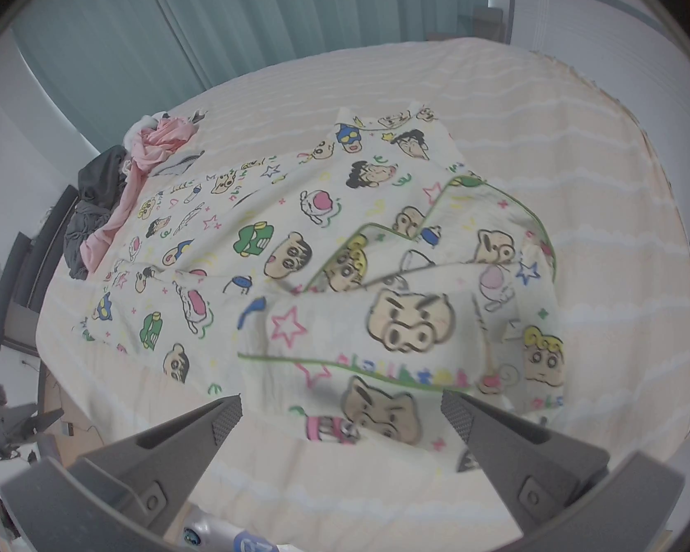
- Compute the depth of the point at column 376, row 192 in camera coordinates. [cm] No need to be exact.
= 22
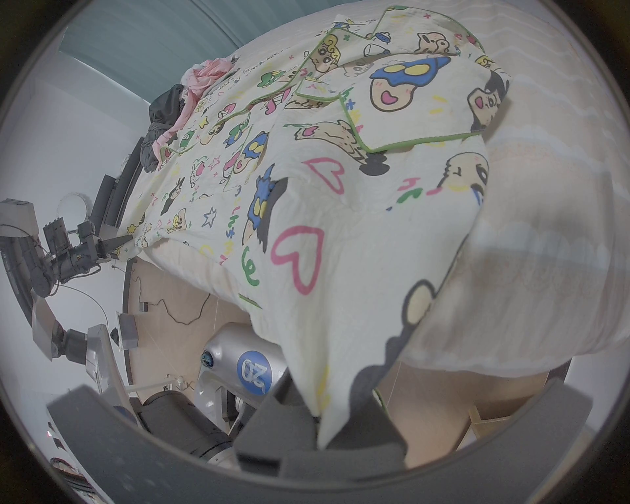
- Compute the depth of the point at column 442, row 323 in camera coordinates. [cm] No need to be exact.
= 7
